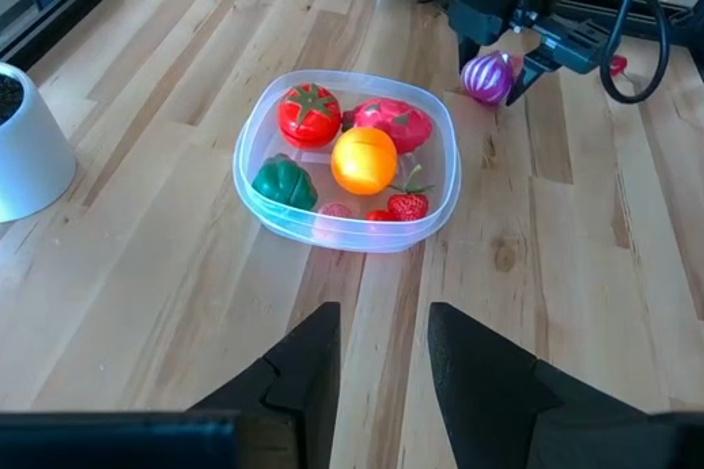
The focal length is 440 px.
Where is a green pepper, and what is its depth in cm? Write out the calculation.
Position in the image: (284, 182)
Edges: (261, 168), (316, 202)
Apparent size = √((316 - 261)² + (202 - 168)²) = 65 px
Real size ≈ 4.6 cm
Distance from the camera = focal length × real size / apparent size = 440 × 4.6 / 65 = 31.1 cm
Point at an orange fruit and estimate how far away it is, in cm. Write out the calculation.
Position in the image: (366, 161)
Edges: (364, 127), (364, 195)
Apparent size = 195 - 127 = 68 px
Real size ≈ 5.3 cm
Distance from the camera = focal length × real size / apparent size = 440 × 5.3 / 68 = 34.3 cm
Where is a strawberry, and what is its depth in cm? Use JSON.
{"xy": [407, 204], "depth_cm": 32.6}
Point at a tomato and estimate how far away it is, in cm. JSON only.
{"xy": [309, 116], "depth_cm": 35.2}
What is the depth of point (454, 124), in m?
0.43
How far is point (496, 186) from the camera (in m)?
0.39
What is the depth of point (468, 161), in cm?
40.4
